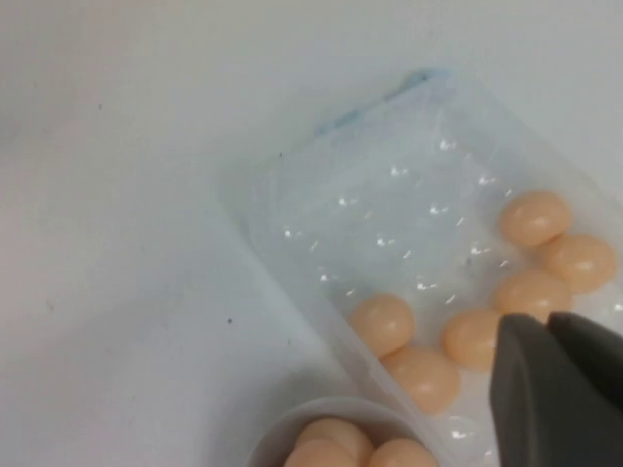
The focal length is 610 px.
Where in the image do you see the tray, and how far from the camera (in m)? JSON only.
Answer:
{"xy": [325, 204], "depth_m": 0.507}

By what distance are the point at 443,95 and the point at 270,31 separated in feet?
0.63

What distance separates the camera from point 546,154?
1.690 ft

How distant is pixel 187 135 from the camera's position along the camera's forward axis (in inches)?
21.58

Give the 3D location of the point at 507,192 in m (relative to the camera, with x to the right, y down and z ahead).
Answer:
(0.163, -0.034, 0.517)

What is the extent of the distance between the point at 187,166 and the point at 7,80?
0.21 metres

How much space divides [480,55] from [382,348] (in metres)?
0.34

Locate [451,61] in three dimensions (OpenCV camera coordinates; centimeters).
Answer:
(13.6, -16.8, 60.4)

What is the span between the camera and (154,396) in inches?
16.37

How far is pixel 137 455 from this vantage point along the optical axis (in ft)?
1.29

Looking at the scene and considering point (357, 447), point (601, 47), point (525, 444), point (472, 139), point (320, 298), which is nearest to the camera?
point (525, 444)

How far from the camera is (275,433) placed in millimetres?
364

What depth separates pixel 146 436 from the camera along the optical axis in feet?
1.32

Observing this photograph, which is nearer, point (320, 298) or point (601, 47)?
point (320, 298)

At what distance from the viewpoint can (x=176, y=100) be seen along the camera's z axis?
571mm

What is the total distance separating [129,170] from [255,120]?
0.12 m

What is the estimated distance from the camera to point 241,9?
0.65m
